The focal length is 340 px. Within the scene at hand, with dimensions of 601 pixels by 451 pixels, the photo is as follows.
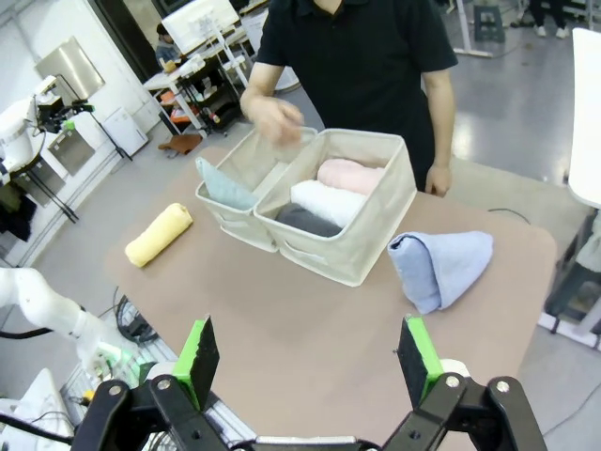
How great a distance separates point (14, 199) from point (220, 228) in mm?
3576

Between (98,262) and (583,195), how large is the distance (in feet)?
10.681

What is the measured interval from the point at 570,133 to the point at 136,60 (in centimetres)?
477.3

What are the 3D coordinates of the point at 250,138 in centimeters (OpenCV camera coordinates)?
(-13.7, -25.4, 88.9)

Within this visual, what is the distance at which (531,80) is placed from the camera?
2.127 meters

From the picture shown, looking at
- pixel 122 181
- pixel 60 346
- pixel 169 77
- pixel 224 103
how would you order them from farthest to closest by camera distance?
pixel 122 181 > pixel 224 103 > pixel 169 77 > pixel 60 346

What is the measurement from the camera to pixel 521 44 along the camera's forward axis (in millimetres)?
2472

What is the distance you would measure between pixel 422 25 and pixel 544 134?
179.4cm

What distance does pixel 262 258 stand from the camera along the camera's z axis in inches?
30.72

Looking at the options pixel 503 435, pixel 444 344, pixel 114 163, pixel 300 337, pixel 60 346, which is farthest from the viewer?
pixel 114 163

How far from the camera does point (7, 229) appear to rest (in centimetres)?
281.3

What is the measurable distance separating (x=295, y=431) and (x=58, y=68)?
14.601 feet

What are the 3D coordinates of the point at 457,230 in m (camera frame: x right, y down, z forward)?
(0.312, -0.005, 0.632)

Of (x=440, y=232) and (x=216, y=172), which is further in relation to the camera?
(x=216, y=172)

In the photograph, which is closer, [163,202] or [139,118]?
[163,202]

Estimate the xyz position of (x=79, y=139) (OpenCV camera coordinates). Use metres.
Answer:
(-2.746, -1.159, 3.490)

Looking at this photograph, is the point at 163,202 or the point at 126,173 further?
the point at 126,173

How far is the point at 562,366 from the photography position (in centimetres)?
103.7

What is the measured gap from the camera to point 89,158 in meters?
3.659

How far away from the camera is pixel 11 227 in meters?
2.855

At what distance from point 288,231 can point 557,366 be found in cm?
129.6

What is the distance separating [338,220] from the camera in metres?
0.661

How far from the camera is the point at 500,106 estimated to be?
2.071 m
